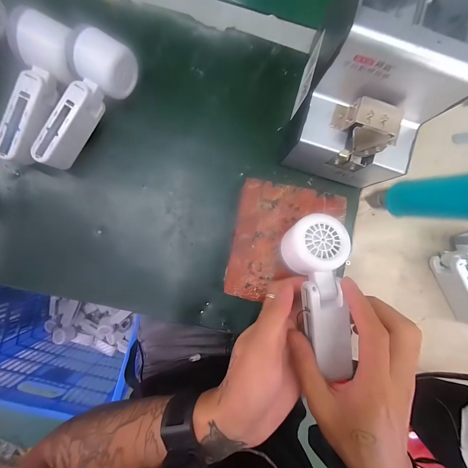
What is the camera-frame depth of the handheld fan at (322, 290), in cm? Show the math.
Edges: (322, 213), (326, 380)
Physical size across the view ≈ 16.9 cm
Apparent size = √((326 - 322)² + (380 - 213)²) = 167 px
Focal length ≈ 220 px
Depth = focal length × physical size / apparent size = 220 × 16.9 / 167 = 22.3 cm
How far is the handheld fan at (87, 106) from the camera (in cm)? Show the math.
Edges: (112, 37), (59, 169)
Physical size across the view ≈ 17.2 cm
Apparent size = √((112 - 59)² + (169 - 37)²) = 142 px
Depth = focal length × physical size / apparent size = 220 × 17.2 / 142 = 26.6 cm
